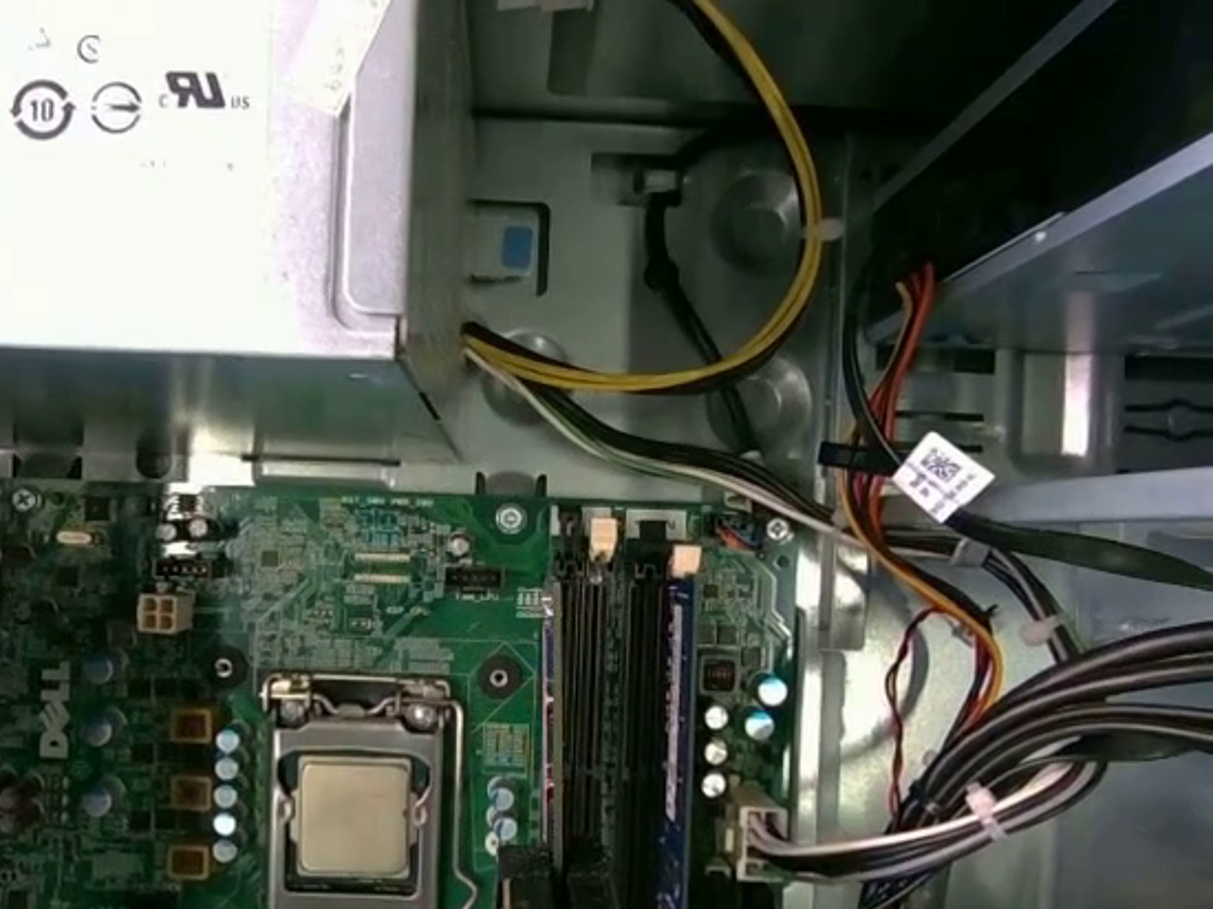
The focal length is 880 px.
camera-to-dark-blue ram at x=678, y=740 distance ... 8.8 in.
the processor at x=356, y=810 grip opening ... 1.2 in.
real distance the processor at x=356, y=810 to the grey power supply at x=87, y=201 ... 6.8 in.
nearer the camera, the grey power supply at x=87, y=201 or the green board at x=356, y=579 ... The grey power supply.
